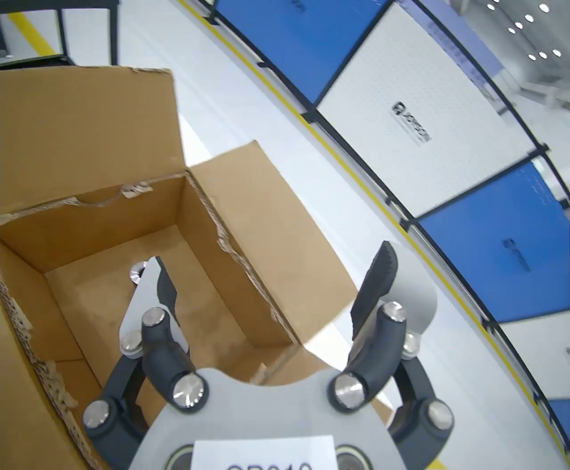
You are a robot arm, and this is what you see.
Which of point (116,25) and point (135,69) is at the greater distance from the camera? -> Point (116,25)
So which is further, point (249,233) or point (422,18)? -> Point (422,18)
Please report the distance between the lens and point (182,68). -> Around 63.0 inches
Does point (48,364) fall at a range of less than 3 inches from the camera? Write 1 for yes and 0 for no. -> 0
